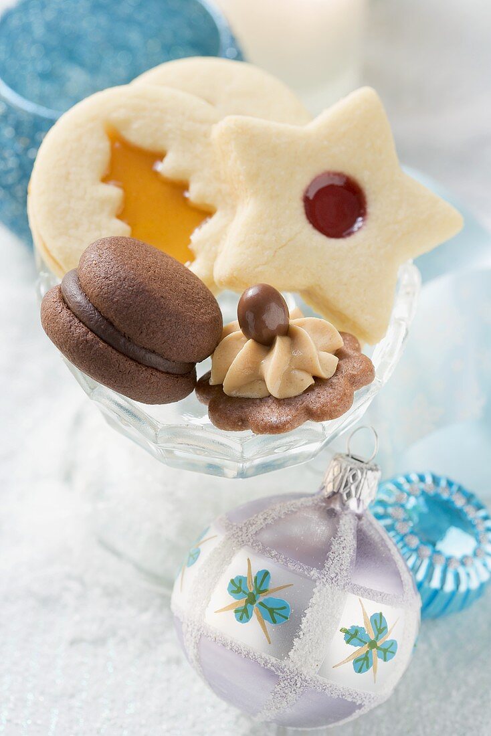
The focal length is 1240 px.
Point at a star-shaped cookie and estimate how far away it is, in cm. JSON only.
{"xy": [326, 211], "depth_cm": 33.4}
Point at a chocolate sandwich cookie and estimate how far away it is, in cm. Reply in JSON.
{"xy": [134, 319], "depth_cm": 29.0}
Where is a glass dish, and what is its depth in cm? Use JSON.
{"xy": [243, 449], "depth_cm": 30.9}
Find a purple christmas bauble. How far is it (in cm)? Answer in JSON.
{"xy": [298, 608], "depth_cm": 30.7}
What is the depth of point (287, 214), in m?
0.329
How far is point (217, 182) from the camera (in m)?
0.340
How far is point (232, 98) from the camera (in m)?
0.360
